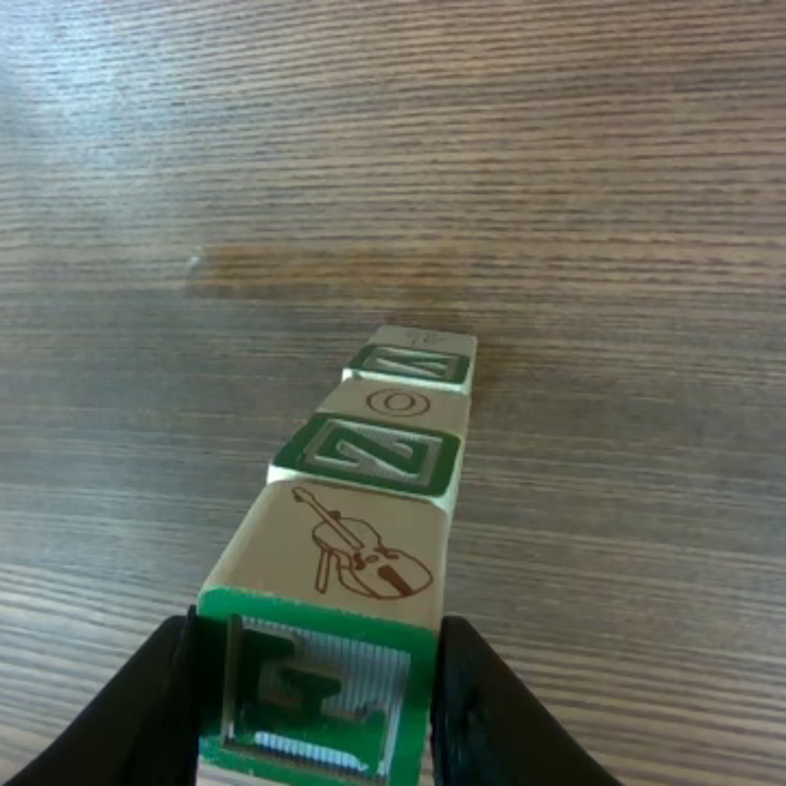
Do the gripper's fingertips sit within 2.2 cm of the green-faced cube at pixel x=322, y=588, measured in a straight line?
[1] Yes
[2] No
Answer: 1
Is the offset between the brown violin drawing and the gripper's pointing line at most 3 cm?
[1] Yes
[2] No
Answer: 1
